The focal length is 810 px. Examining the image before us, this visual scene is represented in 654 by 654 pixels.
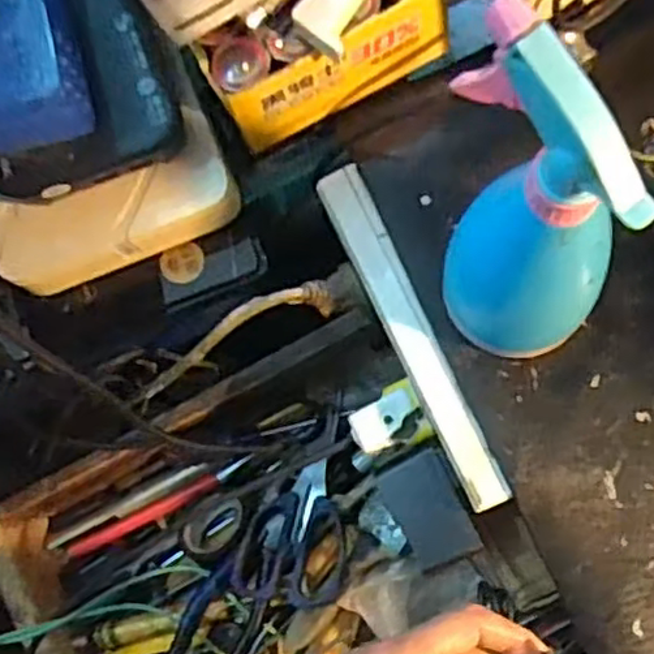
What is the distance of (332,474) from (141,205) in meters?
0.249

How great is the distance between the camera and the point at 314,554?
0.604 meters

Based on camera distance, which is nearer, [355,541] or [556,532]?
[556,532]

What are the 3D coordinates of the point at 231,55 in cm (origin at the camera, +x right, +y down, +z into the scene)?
(-5.0, -14.6, 47.3)

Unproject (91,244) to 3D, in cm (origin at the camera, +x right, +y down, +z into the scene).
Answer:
(-13.1, -4.5, 48.9)

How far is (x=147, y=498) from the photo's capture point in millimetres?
665

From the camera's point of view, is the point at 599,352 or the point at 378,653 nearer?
the point at 378,653

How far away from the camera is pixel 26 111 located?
44.6 centimetres

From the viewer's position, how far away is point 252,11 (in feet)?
1.448

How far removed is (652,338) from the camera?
453mm

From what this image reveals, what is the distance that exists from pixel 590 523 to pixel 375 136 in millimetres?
262

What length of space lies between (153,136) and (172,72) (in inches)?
1.72

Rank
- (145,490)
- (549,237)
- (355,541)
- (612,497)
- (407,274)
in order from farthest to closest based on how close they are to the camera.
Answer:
1. (145,490)
2. (355,541)
3. (407,274)
4. (612,497)
5. (549,237)

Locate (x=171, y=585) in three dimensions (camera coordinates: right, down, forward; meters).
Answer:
(-0.123, 0.206, 0.643)

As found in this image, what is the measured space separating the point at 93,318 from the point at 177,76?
0.508 ft

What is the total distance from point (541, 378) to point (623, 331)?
0.056m

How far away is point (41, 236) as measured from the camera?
0.495 metres

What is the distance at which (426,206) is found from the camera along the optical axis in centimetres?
48.8

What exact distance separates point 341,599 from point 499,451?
189mm

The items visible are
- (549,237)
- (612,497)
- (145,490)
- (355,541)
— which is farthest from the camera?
(145,490)

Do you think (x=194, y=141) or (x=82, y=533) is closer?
(x=194, y=141)

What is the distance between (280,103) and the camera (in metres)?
0.479

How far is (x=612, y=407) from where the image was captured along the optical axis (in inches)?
17.67
